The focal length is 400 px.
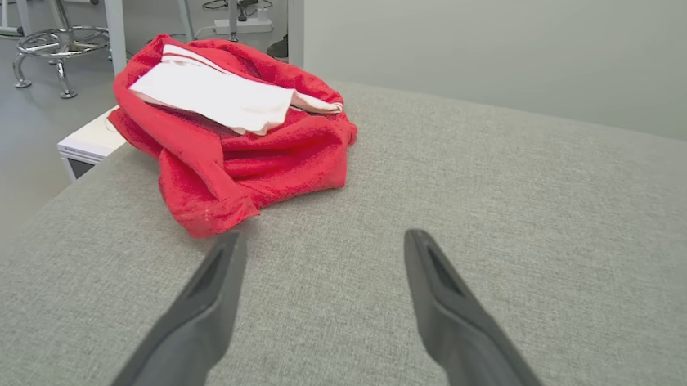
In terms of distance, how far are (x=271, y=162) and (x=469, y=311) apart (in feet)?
0.725

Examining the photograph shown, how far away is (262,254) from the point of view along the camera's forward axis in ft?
0.769

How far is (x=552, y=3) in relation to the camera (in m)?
0.564

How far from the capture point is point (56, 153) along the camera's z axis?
0.941 m

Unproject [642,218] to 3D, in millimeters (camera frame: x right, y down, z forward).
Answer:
(200, 17, 278)

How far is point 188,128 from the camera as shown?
0.268m

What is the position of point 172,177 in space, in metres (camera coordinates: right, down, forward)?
(-0.102, -0.009, 0.232)

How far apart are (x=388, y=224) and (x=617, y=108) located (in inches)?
20.82

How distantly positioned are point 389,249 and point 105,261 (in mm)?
173

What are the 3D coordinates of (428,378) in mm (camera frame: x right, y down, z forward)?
(40, 86, 185)

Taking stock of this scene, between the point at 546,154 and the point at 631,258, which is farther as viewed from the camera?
the point at 546,154

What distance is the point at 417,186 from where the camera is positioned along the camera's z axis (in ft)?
0.956

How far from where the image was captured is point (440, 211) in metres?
0.271

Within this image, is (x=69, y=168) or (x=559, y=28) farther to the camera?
(x=69, y=168)

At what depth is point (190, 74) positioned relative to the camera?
315 mm

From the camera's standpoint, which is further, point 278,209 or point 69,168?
point 69,168

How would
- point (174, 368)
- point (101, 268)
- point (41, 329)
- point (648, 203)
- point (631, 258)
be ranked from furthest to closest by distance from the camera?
point (648, 203), point (631, 258), point (101, 268), point (41, 329), point (174, 368)

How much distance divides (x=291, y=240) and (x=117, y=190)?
146mm

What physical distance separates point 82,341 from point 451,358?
7.73 inches

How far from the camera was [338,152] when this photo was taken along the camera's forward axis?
0.876ft

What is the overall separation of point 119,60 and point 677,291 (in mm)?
1146

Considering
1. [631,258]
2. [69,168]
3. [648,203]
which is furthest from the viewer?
[69,168]

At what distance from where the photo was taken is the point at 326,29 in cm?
68.7
